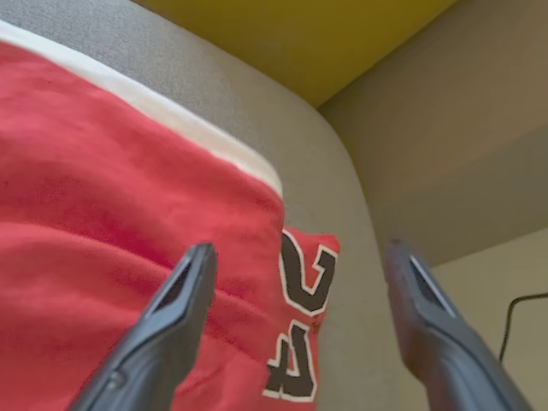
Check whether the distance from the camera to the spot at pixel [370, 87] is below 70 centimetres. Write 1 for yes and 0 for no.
1
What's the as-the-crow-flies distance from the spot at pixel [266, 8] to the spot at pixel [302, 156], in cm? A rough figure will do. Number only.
15
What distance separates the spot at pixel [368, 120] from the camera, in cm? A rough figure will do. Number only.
50
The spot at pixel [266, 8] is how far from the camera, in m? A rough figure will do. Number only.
0.41
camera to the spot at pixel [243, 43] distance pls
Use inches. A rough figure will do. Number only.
17
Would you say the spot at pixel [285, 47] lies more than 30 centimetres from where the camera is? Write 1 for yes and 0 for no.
1
